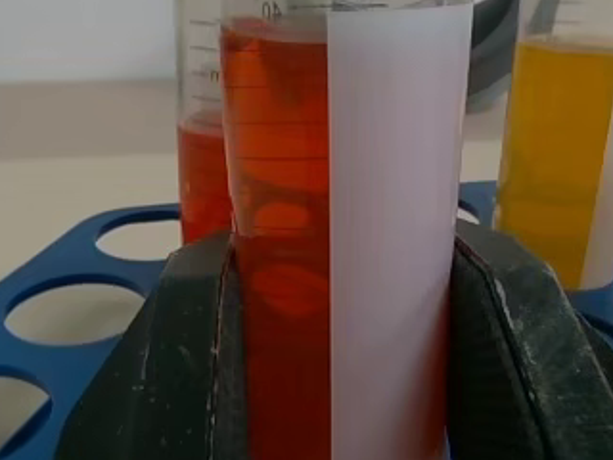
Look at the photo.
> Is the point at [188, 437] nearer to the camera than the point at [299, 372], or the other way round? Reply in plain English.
Of the point at [299, 372] and the point at [188, 437], the camera is closer to the point at [188, 437].
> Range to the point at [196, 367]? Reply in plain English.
The distance from the camera to the point at [196, 367] comes out to 6.7 cm.
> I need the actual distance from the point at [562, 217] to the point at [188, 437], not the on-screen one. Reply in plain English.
Going straight from the point at [562, 217] to the point at [188, 437] covers 13.1 cm.
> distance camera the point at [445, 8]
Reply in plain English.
Measured from the camera, the point at [445, 8] is 7.3 cm away.
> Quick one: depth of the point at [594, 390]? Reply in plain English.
The depth at the point at [594, 390] is 6.4 cm.
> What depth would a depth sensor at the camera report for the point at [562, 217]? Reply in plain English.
In camera coordinates, the point at [562, 217] has a depth of 17.2 cm.
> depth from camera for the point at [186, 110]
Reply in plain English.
Along the camera's viewing axis, the point at [186, 110] is 15.4 cm out.
